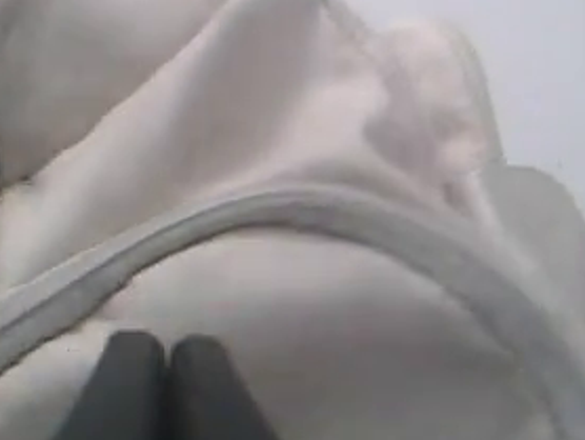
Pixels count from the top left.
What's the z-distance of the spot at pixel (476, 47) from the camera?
Roughly 449 millimetres.
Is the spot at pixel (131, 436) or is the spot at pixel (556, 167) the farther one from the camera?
I'd go with the spot at pixel (556, 167).
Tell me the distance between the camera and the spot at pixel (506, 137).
That's 436 millimetres.
